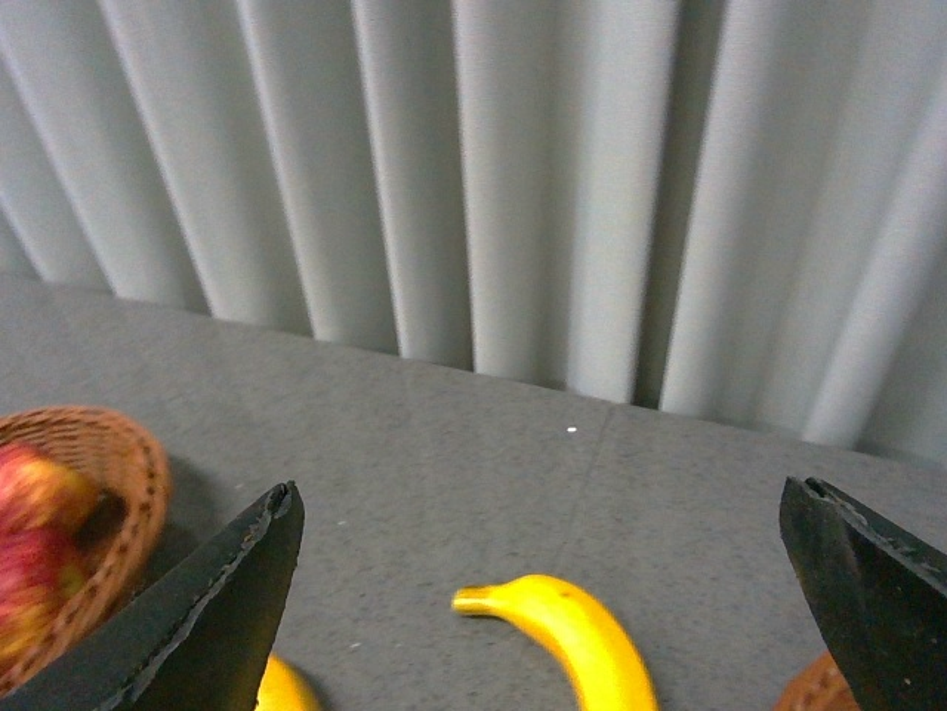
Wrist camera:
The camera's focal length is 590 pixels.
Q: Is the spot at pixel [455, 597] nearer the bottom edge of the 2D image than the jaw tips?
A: Yes.
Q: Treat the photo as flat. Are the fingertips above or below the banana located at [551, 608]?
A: Above.
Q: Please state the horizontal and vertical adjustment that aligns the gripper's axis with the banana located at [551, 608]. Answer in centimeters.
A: 3.4 centimeters to the right, then 21.1 centimeters down.
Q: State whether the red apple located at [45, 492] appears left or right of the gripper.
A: Left.
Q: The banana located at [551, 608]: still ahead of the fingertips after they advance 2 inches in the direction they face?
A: Yes.
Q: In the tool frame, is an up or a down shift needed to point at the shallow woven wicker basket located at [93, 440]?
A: Down.
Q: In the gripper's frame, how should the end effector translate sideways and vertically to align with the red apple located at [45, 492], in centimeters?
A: 27.3 centimeters to the left, then 17.9 centimeters down.
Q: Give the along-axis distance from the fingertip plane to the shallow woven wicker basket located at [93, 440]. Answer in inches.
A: About 10.7 inches.
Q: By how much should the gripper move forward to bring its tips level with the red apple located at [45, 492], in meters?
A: About 0.193 meters.
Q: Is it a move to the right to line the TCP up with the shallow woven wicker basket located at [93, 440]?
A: No.
